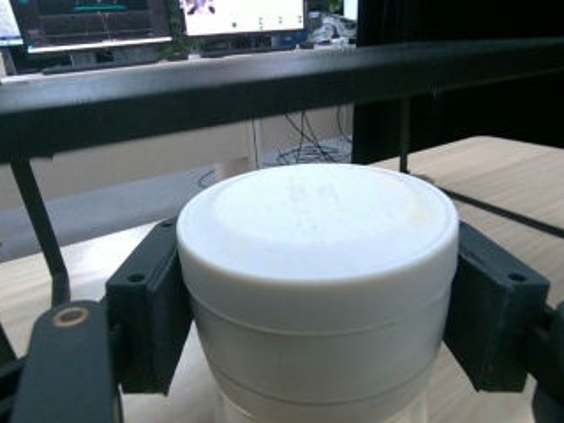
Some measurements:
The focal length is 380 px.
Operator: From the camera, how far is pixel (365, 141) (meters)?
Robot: Estimated at 1.462 meters.
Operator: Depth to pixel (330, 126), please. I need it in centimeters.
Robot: Maybe 169.5 centimeters.
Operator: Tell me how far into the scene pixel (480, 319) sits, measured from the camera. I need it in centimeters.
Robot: Roughly 7.6 centimeters.
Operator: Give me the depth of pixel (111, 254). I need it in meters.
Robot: It's 0.374 meters away.
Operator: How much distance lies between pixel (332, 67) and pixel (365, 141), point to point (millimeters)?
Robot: About 1335 millimeters apart.
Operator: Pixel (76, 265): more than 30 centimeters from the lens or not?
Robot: Yes
